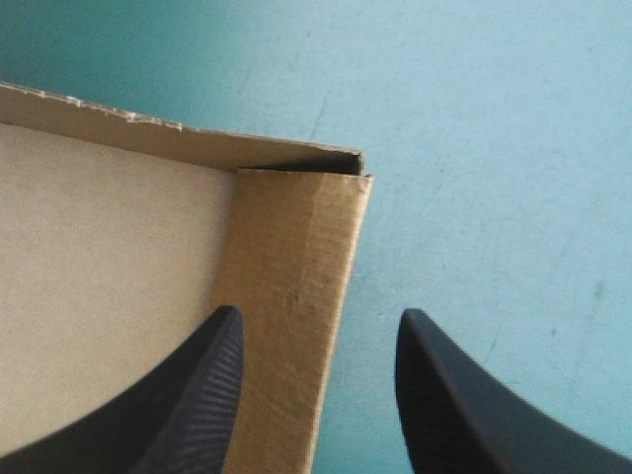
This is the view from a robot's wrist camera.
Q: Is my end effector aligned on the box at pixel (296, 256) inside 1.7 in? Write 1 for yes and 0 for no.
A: 1
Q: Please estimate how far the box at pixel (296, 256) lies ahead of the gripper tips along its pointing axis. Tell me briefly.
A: The box at pixel (296, 256) is 3.2 in ahead.
